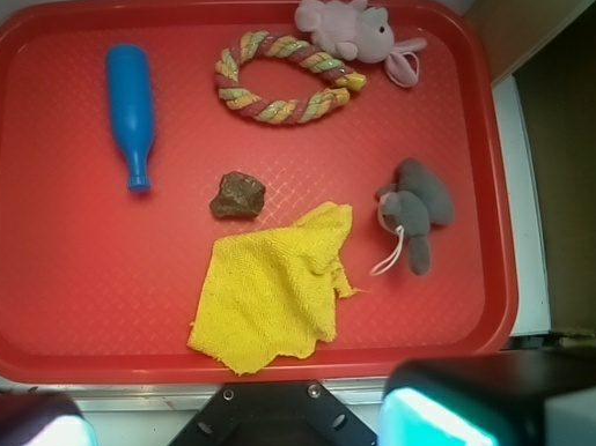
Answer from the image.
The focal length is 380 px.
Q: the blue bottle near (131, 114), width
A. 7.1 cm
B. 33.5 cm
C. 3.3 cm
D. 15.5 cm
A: C
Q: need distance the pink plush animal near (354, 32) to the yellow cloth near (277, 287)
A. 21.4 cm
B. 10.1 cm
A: A
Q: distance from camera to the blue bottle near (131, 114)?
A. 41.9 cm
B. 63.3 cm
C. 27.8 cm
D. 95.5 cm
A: C
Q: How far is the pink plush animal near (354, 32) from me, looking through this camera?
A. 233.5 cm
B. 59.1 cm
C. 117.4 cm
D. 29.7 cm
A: D
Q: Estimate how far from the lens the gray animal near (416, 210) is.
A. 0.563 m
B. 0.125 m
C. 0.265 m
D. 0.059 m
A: C
